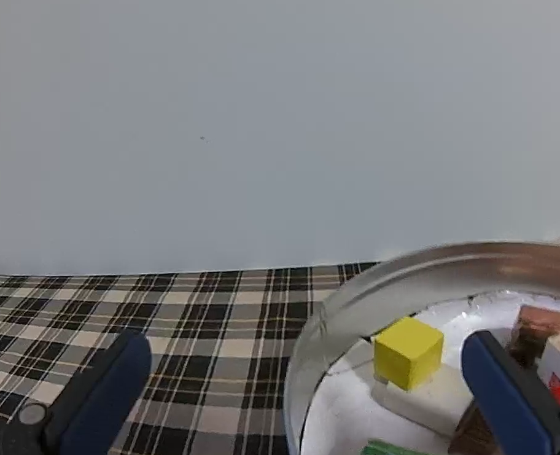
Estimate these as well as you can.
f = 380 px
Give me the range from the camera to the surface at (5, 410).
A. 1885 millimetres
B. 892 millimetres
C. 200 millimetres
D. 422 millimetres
C. 200 millimetres

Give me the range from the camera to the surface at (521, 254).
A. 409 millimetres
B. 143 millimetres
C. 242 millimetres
C. 242 millimetres

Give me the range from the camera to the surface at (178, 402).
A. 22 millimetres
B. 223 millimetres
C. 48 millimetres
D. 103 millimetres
B. 223 millimetres

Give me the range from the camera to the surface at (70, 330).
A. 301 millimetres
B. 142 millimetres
A. 301 millimetres

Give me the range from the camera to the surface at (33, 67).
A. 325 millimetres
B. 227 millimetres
A. 325 millimetres

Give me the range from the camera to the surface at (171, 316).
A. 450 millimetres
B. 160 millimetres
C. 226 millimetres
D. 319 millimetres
D. 319 millimetres

